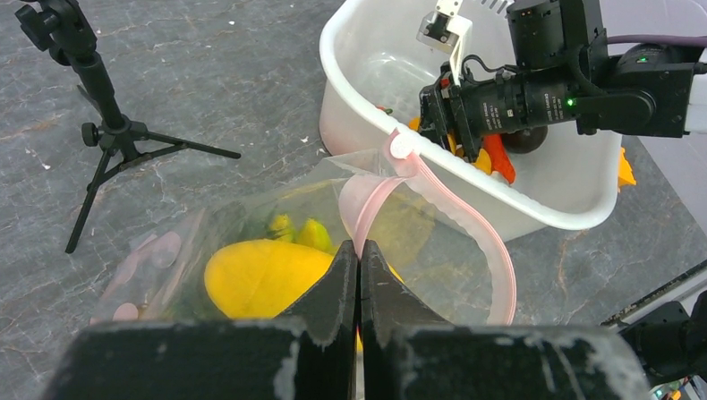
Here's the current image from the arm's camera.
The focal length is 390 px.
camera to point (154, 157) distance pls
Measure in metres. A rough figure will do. 0.42m
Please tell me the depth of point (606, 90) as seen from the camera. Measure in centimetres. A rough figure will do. 30cm
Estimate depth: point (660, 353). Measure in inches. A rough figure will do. 18in
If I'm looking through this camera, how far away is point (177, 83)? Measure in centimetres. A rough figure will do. 47cm
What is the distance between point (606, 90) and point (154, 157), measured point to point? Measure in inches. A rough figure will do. 17in
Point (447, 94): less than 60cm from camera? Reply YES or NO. YES
